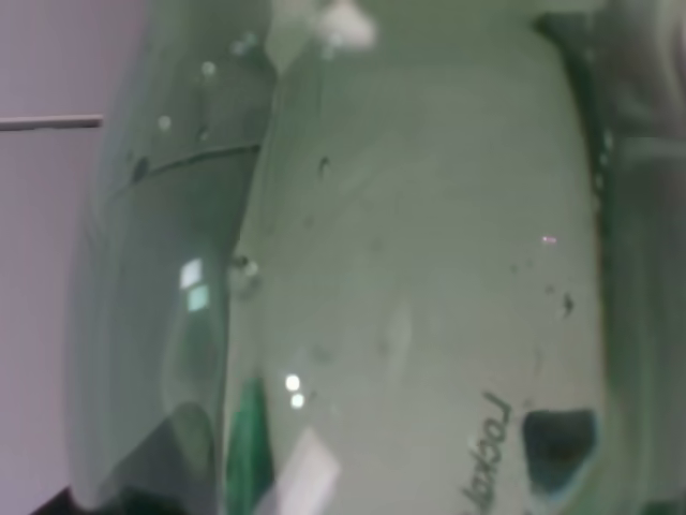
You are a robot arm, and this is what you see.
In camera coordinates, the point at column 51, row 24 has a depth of 38.8 centimeters.
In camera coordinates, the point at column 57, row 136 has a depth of 39.3 centimeters.
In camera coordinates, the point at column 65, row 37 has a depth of 39.0 centimeters.
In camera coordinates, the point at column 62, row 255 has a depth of 38.9 centimeters.
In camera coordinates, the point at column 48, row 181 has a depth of 39.0 centimeters.
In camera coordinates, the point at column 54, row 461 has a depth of 38.3 centimeters.
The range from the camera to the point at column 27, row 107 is 38.7 centimeters.
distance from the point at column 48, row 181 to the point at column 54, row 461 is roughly 16.4 centimeters
